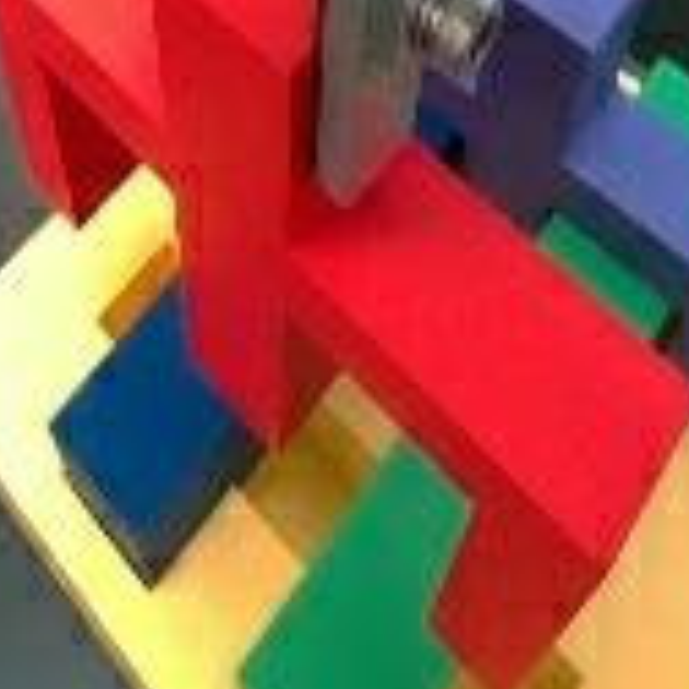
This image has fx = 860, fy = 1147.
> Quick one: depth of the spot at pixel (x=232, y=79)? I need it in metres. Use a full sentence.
The spot at pixel (x=232, y=79) appears at a camera distance of 0.135 metres.
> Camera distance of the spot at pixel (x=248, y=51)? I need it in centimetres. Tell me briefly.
The depth of the spot at pixel (x=248, y=51) is 12.8 centimetres.
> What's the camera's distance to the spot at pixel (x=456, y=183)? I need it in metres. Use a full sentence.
Looking through the camera, the spot at pixel (x=456, y=183) is about 0.159 metres away.
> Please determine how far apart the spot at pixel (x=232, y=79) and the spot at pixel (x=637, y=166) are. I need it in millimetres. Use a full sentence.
As the crow flies, the spot at pixel (x=232, y=79) to the spot at pixel (x=637, y=166) is 150 millimetres.
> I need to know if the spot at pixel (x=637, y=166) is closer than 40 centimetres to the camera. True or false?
true
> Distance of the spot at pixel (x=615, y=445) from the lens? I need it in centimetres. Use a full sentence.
Seen from the camera, the spot at pixel (x=615, y=445) lies at a depth of 14.3 centimetres.
